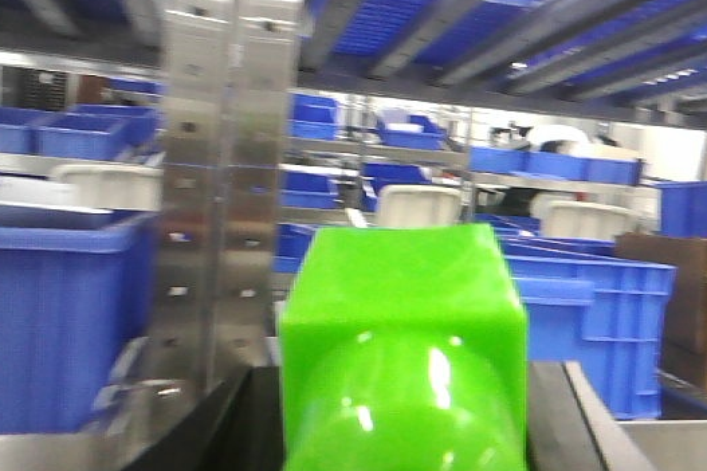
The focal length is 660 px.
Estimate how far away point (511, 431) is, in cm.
7.8
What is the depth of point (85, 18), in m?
1.134
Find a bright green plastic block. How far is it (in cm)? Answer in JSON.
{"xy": [400, 316], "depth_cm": 8.3}
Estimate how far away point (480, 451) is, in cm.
7.3
